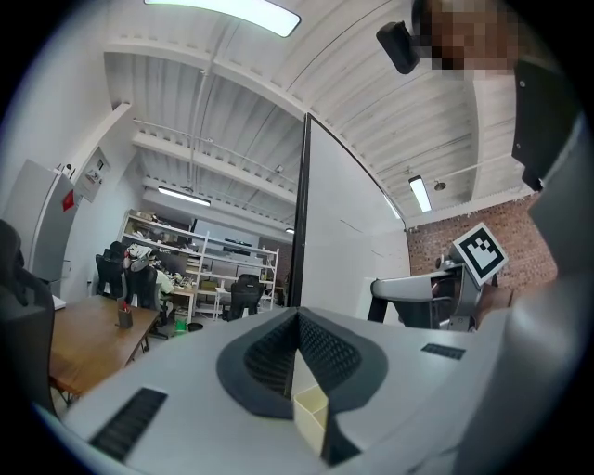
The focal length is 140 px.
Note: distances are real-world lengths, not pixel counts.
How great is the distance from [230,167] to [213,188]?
1.286 metres

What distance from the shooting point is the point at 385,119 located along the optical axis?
138.3 centimetres

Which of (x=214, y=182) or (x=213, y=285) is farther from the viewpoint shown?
(x=213, y=285)

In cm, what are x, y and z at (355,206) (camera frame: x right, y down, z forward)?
(21.7, -11.2, 49.1)

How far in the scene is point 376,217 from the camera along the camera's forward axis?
0.624 m

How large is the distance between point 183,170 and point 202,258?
87.60 inches

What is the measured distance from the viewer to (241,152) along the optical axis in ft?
7.176

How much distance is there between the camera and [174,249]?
2.819 metres

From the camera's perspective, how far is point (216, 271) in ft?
15.024

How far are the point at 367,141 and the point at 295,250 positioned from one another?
94.59 inches

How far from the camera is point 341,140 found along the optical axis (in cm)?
169.0

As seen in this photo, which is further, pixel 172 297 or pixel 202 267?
pixel 202 267

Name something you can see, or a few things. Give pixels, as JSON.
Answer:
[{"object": "box", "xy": [310, 414]}]

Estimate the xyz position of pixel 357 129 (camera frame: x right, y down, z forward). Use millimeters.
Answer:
(867, -1543, 1635)

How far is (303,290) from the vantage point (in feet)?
0.859

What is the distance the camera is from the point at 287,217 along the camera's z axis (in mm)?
4887

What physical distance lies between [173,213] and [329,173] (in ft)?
20.283

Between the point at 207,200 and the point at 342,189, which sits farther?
the point at 207,200
